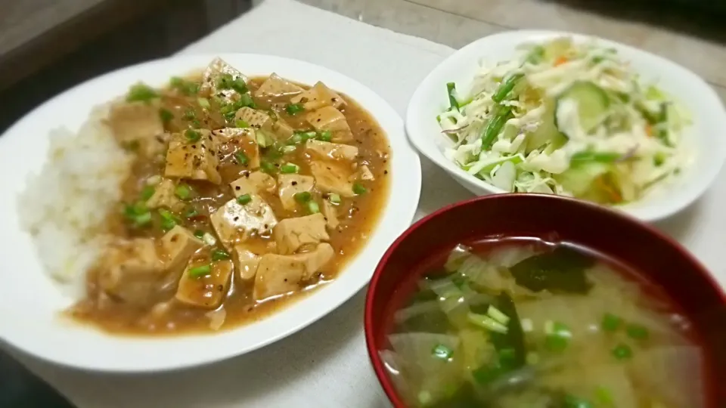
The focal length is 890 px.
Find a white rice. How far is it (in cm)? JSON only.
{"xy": [74, 199], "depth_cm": 41.4}
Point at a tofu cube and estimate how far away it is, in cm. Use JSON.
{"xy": [243, 221], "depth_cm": 41.7}
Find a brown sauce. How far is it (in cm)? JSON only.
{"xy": [211, 201], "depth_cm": 43.4}
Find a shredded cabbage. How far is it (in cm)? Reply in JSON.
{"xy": [560, 126], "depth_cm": 44.5}
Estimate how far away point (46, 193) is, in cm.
41.5
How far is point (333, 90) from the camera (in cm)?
50.6
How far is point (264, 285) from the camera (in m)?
0.385
